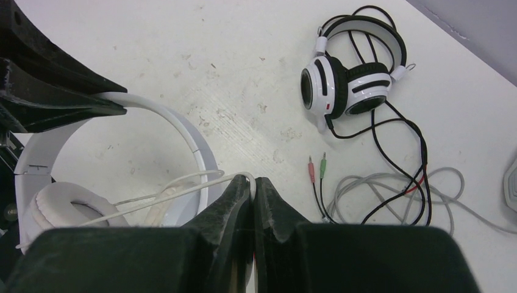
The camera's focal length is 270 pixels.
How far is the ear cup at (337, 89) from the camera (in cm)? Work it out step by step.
Real size ≈ 8.8 cm
Edge pixels: (336, 58), (339, 117)
Size in pixels = √((339 - 336)² + (117 - 58)²) = 59 px
Depth = focal length · real size / size in pixels = 270 · 8.8 / 59 = 40.3 cm
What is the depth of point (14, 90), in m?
0.151
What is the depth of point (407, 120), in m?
0.466
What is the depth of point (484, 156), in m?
0.461
